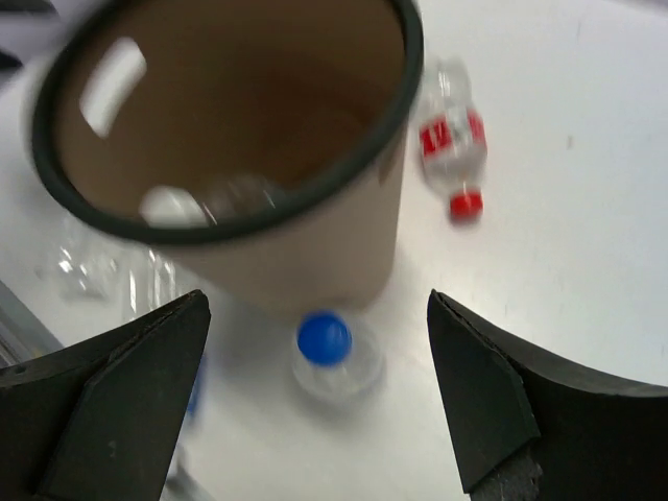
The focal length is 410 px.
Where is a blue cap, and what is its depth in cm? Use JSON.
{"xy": [324, 336], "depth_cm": 22.7}
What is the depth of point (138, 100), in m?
0.253
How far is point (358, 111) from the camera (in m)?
0.294
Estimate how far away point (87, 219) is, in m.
0.164
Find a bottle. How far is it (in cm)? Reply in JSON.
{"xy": [453, 145], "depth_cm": 38.5}
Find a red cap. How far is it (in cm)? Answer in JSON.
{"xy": [464, 203], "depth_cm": 38.6}
